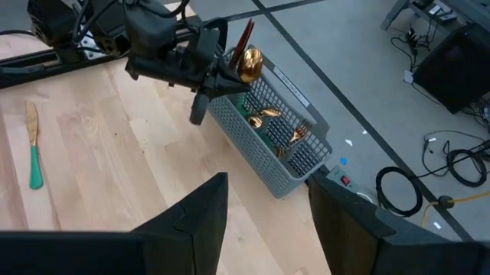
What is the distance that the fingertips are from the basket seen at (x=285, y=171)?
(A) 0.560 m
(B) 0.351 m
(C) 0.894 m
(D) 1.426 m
(B) 0.351 m
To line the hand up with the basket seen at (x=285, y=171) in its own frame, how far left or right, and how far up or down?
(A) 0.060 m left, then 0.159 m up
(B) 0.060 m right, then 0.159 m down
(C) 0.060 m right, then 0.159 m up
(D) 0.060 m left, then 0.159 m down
(B) 0.060 m right, then 0.159 m down
